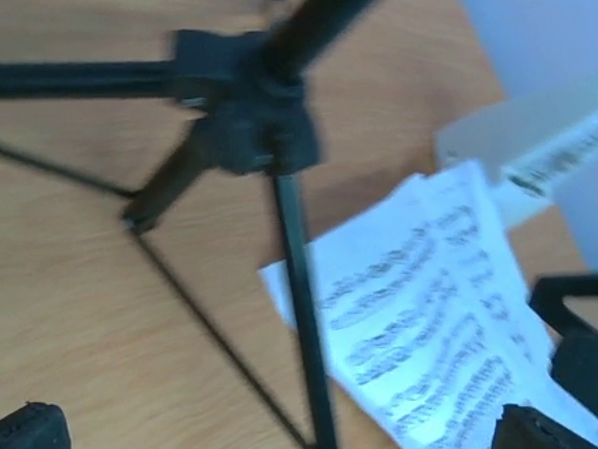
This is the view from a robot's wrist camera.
**Question:** Taking the sheet music near column 436, row 343 as the starting point, is the black stand leg near column 291, row 223 up or down in the frame?
**Answer:** Up

**Question:** I need the sheet music near column 436, row 343 at the black stand leg near column 291, row 223. Do I move it left or right in the picture?
**Answer:** Left

**Question:** camera-relative depth of the black stand leg near column 291, row 223 versus the sheet music near column 436, row 343: farther or closer?
**Answer:** Closer

